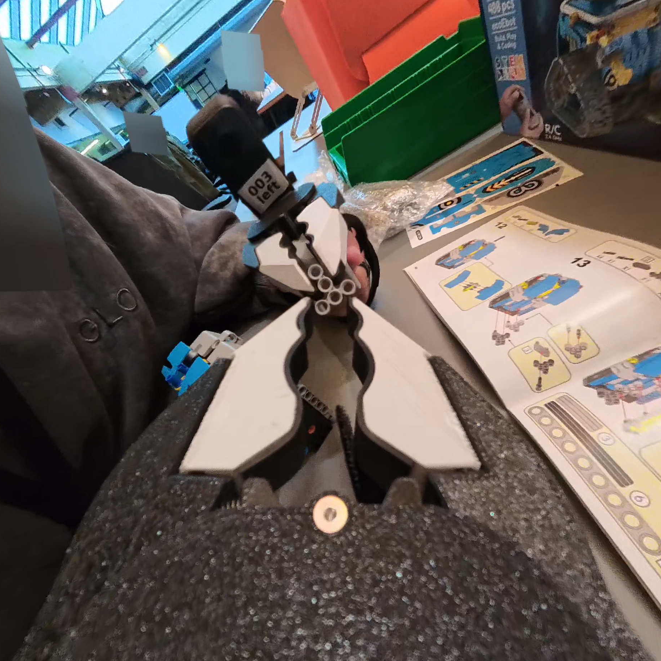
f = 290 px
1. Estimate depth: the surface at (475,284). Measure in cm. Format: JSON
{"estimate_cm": 24.4}
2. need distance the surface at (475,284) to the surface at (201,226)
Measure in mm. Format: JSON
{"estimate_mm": 344}
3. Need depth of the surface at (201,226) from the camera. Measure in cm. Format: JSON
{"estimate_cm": 38.9}
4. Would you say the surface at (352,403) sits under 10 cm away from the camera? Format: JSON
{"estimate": false}
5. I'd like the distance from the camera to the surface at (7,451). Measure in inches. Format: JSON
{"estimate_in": 6.9}
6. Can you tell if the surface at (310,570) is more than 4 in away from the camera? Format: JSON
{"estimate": false}
